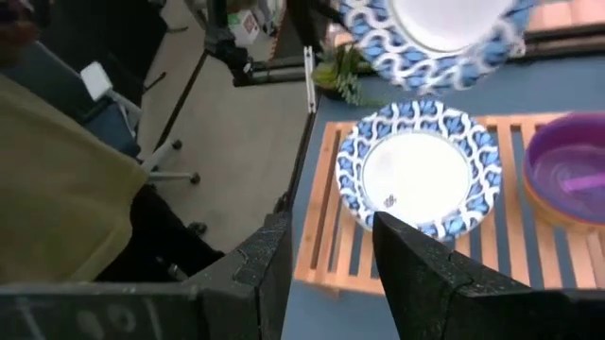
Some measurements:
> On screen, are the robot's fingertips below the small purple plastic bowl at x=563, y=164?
yes
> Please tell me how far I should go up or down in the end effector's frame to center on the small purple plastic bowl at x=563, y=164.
5.4 centimeters down
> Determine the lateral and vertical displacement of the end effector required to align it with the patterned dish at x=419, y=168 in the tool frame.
13.3 centimeters right and 8.1 centimeters down
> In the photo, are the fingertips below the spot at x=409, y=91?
yes
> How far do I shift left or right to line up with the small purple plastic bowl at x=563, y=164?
26.9 centimeters right
